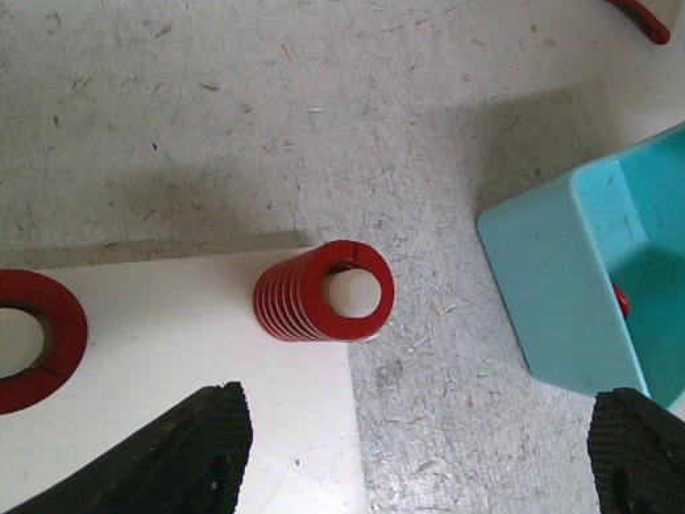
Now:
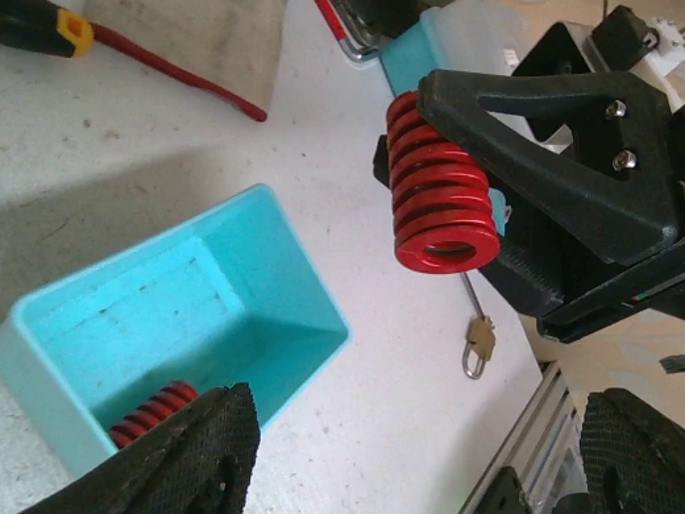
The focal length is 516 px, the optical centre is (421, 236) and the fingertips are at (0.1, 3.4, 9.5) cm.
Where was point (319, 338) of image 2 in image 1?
out of view
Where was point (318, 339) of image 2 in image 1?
out of view
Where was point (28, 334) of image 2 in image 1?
[578, 202]
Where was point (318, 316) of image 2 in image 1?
out of view
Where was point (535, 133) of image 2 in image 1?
out of view
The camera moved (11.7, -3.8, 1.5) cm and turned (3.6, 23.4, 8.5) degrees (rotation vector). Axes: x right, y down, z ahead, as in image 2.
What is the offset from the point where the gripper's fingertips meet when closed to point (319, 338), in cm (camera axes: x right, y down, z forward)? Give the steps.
Match in image 1: out of view, so can't triangulate
Estimated depth ≈ 31.9 cm
Right of the camera = (x − centre x) × depth / focal length = (319 − 421) × 31.9 / 516 = -6.3 cm
Down from the camera = (y − centre y) × depth / focal length = (338 − 236) × 31.9 / 516 = 6.3 cm
From the fingertips = (right, down, depth) − fingertips = (-6.3, 6.3, 31.9) − (0.1, 3.4, 9.5) = (-6.4, 2.9, 22.4) cm
Between the fingers? no
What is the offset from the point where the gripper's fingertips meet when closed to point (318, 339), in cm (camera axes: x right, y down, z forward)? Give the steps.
Match in image 1: out of view, so can't triangulate
Estimated depth ≈ 31.9 cm
Right of the camera = (x − centre x) × depth / focal length = (318 − 421) × 31.9 / 516 = -6.4 cm
Down from the camera = (y − centre y) × depth / focal length = (339 − 236) × 31.9 / 516 = 6.4 cm
From the fingertips = (right, down, depth) − fingertips = (-6.4, 6.4, 31.9) − (0.1, 3.4, 9.5) = (-6.5, 3.0, 22.4) cm
Between the fingers? no
